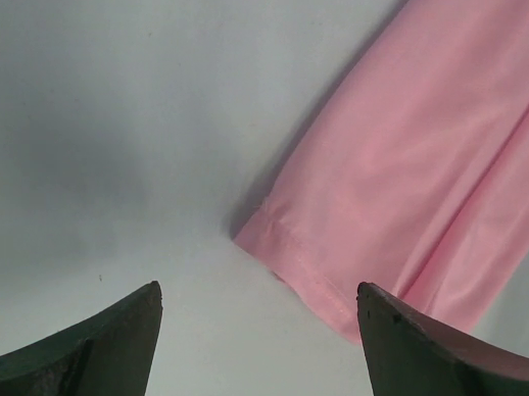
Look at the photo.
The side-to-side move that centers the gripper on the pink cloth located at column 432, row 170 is 4 inches to the right.
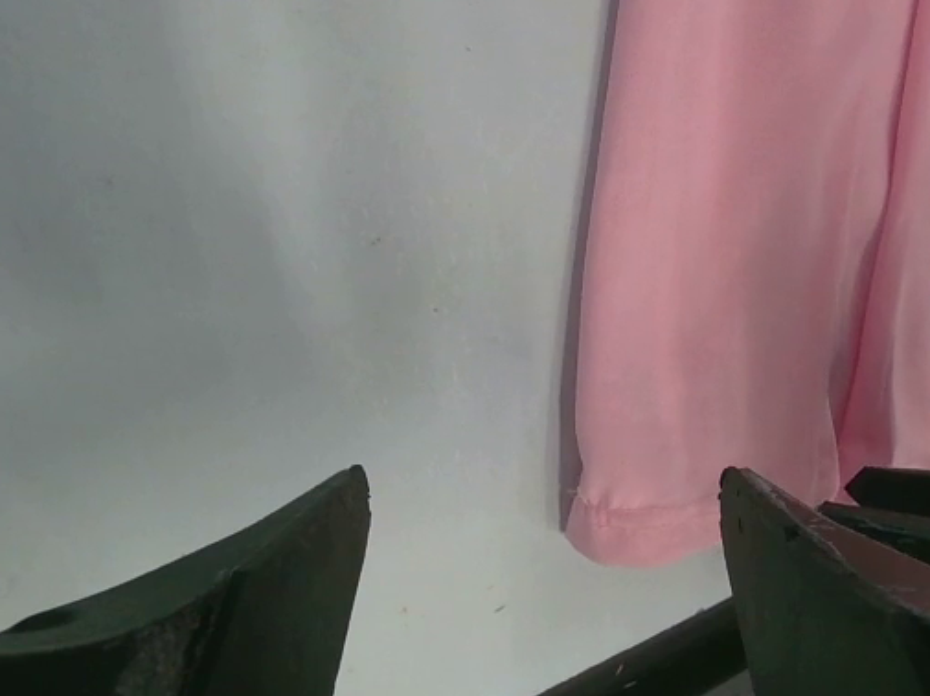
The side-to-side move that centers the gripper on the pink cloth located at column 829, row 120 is 4 inches to the right.
